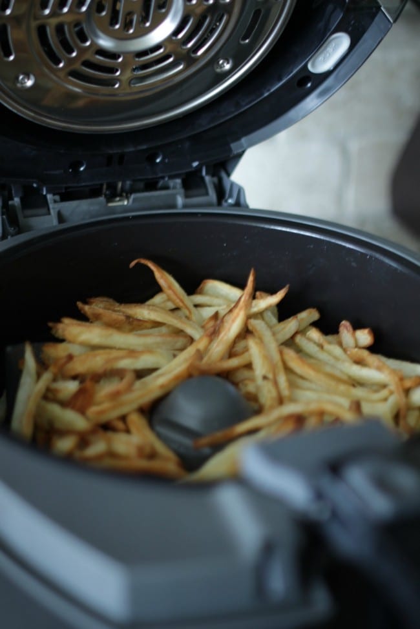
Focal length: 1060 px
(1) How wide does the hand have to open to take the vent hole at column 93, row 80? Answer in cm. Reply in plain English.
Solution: 0.5 cm wide.
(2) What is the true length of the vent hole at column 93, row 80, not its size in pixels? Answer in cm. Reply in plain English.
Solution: My estimate is 3.0 cm.
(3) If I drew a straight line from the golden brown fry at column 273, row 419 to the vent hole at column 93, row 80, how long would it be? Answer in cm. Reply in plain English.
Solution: The distance is about 23.2 cm.
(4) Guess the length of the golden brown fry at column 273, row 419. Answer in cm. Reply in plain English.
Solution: I'd guess 7.8 cm.
